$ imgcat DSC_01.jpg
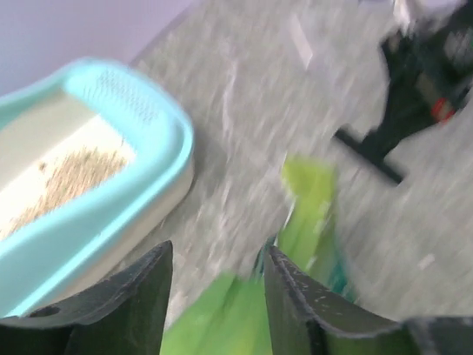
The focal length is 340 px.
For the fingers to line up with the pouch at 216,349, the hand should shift 5 millimeters to the left.
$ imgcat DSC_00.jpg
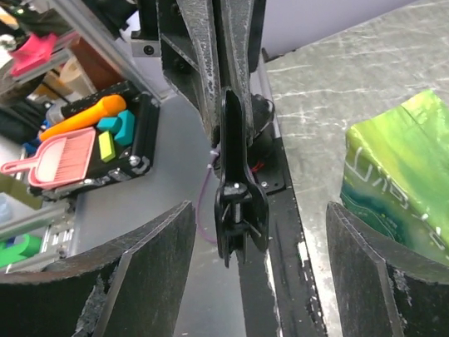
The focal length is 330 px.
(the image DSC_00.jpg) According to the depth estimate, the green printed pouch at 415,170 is 328 millimeters from the camera.
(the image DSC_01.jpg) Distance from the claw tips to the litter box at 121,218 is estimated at 299 millimeters.
